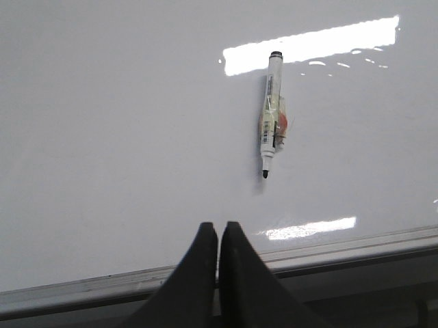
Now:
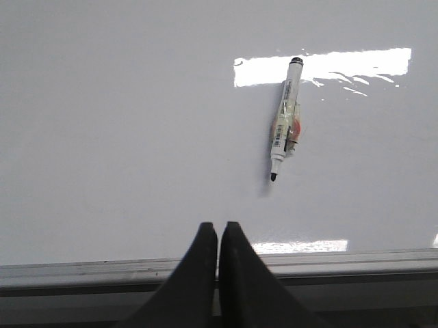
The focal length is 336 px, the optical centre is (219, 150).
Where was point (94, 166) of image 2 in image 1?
[87, 183]
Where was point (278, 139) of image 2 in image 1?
[265, 136]
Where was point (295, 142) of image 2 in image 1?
[283, 136]
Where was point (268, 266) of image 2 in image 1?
[268, 262]
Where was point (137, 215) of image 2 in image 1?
[135, 226]
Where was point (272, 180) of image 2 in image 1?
[265, 177]
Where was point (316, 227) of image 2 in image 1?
[312, 218]
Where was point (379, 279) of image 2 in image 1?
[379, 262]
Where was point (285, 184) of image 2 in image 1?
[278, 178]
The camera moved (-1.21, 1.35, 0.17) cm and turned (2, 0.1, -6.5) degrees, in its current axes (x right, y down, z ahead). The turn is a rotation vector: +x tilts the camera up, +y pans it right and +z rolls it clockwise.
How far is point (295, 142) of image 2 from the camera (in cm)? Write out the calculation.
In image 1: (283, 136)
Lens distortion: small
With the camera's turn undone = (283, 136) rotated by (-2, -0.1, 6.5) degrees = (283, 155)
Disparity in y = 155 − 142 = 13 px
Pixels from centre = 155 − 150 = 5 px
Depth = (focal length × move down − pixels from centre × move ahead) / disparity = (336 × 1.35 − 5 × 0.17) / 13 = (453.6 − 0.85) / 13 = 452.75 / 13 = 34.8 cm
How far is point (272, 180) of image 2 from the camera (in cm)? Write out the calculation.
In image 1: (265, 177)
Lens distortion: small
With the camera's turn undone = (265, 177) rotated by (-2, -0.1, 6.5) degrees = (261, 194)
Disparity in y = 194 − 180 = 14 px
Pixels from centre = 194 − 150 = 44 px
Depth = (focal length × move down − pixels from centre × move ahead) / disparity = (336 × 1.35 − 44 × 0.17) / 14 = (453.6 − 7.48) / 14 = 446.12 / 14 = 31.9 cm
